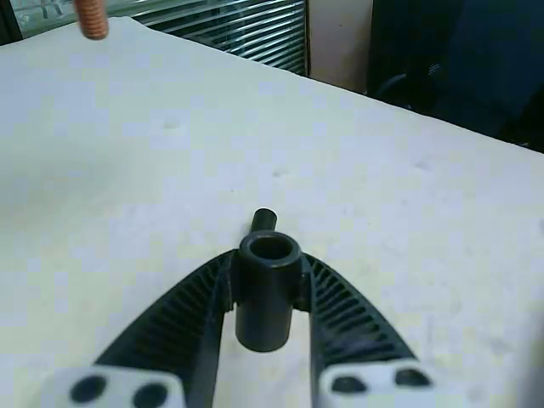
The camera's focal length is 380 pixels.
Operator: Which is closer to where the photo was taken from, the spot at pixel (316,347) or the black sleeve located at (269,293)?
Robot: Of the spot at pixel (316,347) and the black sleeve located at (269,293), the camera is closer to the spot at pixel (316,347).
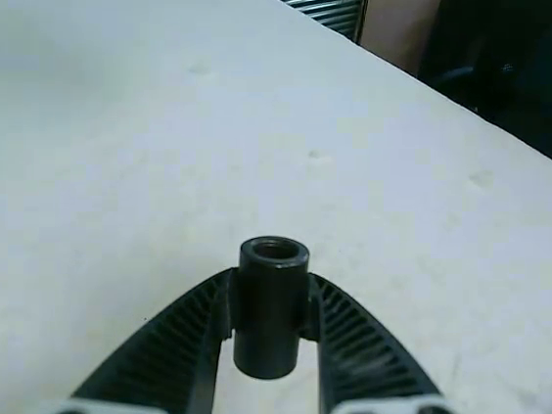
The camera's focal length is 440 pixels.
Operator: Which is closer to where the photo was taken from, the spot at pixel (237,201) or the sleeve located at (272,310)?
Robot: Of the spot at pixel (237,201) and the sleeve located at (272,310), the camera is closer to the sleeve located at (272,310).
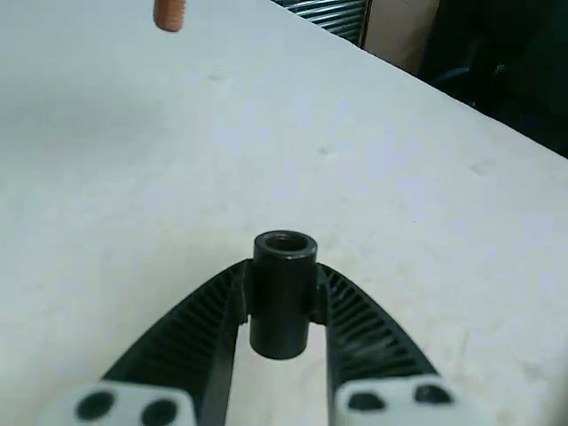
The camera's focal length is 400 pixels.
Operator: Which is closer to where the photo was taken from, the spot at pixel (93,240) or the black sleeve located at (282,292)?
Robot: Of the spot at pixel (93,240) and the black sleeve located at (282,292), the camera is closer to the black sleeve located at (282,292).
